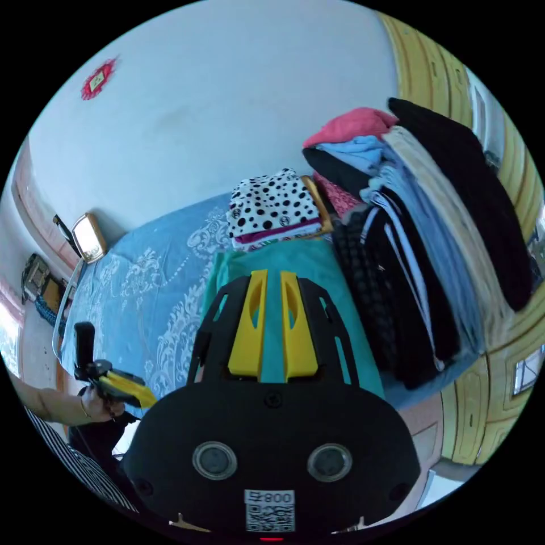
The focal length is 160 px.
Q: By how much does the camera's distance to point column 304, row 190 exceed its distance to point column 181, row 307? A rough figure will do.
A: Approx. 0.07 metres.
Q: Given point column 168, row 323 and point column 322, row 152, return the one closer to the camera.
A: Point column 168, row 323.
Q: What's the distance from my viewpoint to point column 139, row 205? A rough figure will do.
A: Approx. 0.68 metres.
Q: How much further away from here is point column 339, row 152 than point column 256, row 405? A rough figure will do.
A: Approx. 0.38 metres.
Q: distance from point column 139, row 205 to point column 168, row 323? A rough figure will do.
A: Approx. 0.78 metres.
